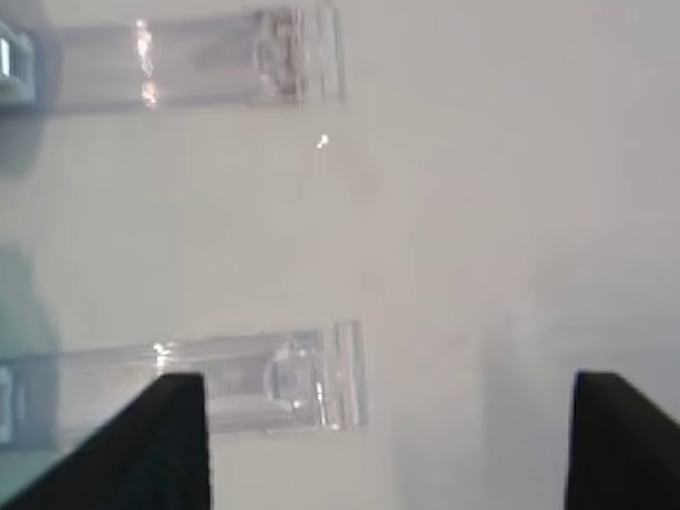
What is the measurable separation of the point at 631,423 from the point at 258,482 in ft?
0.837

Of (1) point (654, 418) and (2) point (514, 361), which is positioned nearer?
(1) point (654, 418)

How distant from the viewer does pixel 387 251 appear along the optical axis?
35.0 centimetres

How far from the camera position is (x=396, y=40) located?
36.3 centimetres

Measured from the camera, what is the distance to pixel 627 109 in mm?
352

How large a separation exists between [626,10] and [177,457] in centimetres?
30.8

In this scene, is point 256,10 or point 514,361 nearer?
point 514,361

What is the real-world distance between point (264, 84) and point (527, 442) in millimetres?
169

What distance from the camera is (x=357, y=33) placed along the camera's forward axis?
36.4 cm

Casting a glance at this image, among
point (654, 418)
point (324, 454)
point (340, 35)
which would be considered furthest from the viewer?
point (340, 35)

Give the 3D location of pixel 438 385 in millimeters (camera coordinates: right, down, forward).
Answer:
(37, 48, 341)

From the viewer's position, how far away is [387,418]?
34.0 cm

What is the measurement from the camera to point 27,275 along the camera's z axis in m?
0.358

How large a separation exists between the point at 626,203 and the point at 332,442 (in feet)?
0.467

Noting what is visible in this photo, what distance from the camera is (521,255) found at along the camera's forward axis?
34.7 cm

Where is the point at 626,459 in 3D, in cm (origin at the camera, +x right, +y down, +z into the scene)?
(3.0, 2.1, 9.6)

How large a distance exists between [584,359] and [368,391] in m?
0.081

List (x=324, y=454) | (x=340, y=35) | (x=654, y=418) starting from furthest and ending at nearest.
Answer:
(x=340, y=35) → (x=324, y=454) → (x=654, y=418)

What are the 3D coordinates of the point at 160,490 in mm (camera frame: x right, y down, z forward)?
(-19, 25, 100)

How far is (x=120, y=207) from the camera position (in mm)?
360

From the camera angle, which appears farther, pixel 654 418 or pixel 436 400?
pixel 436 400

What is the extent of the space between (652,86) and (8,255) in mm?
255

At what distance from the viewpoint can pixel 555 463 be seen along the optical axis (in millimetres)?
334
